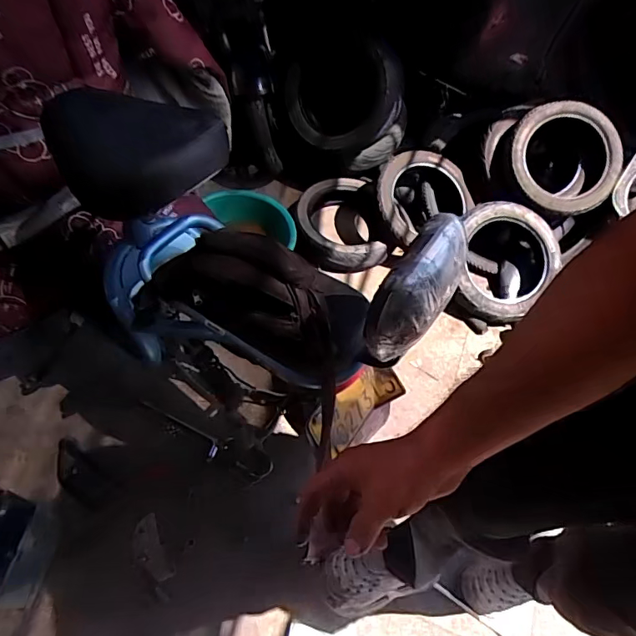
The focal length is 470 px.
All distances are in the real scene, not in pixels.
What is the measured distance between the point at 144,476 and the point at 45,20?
0.929 m

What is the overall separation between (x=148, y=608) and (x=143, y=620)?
0.074ft

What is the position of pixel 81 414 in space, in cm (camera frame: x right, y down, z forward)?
(-60.4, 24.6, 118.9)

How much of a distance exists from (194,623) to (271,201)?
1.128m

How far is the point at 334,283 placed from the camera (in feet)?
2.325

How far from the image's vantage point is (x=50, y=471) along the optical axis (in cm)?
110.9

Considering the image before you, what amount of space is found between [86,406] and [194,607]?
55.6 cm

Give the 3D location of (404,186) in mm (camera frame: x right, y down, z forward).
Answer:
(299, -456, 1614)

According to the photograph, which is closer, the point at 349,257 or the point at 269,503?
the point at 269,503

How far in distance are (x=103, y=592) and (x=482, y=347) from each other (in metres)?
1.153

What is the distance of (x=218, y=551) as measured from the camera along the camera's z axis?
1.053 metres

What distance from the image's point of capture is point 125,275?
848 millimetres

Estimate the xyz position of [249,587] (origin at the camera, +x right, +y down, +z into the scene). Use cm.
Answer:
(-14.9, 59.1, 102.2)

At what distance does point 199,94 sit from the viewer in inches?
42.13

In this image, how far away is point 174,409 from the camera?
47.42 inches

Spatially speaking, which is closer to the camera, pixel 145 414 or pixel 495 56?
pixel 145 414

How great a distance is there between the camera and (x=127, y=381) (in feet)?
4.026

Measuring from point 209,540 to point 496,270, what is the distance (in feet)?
3.878

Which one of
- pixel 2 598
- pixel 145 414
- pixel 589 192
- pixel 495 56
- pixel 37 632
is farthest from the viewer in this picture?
pixel 495 56

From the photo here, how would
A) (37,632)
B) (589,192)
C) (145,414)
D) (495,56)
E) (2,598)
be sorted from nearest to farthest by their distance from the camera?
(2,598), (37,632), (145,414), (589,192), (495,56)

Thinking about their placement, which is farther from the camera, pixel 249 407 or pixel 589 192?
pixel 589 192

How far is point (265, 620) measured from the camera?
0.989 m

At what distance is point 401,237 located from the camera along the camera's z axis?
143.3 cm
